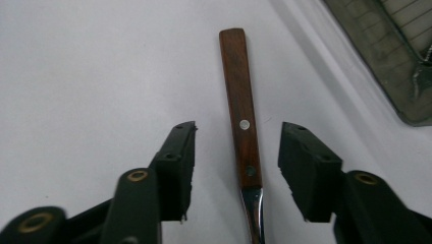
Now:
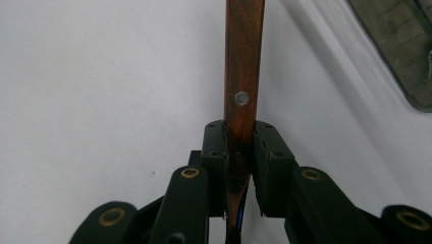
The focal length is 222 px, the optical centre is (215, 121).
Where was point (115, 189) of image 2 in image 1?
hidden
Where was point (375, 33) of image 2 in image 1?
[369, 59]
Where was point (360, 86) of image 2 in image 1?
[358, 104]
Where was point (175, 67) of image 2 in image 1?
[197, 85]
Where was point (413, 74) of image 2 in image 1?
[402, 94]
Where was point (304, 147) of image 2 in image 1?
hidden
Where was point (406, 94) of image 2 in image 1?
[397, 110]
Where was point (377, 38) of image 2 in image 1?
[371, 63]
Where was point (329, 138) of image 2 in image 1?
[334, 149]
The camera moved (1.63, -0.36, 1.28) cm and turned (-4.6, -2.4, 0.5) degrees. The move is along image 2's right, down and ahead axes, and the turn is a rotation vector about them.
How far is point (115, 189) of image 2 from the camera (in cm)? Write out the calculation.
Match in image 1: hidden, so can't triangulate
Depth ≈ 12.4 cm
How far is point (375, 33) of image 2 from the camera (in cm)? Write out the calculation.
Match in image 1: (369, 59)
Lens distortion: small
Corrected for the turn = (369, 59) rotated by (4.6, 2.4, -0.5) degrees = (387, 36)
Disparity in x = 387 − 375 = 12 px
Pixels from centre = 387 − 215 = 172 px
Depth = (focal length × move right − pixels from centre × move ahead) ÷ disparity = (222 × 1.63 − 172 × 1.28) ÷ 12 = (361.86 − 220.16) ÷ 12 = 141.7 ÷ 12 = 11.8 cm
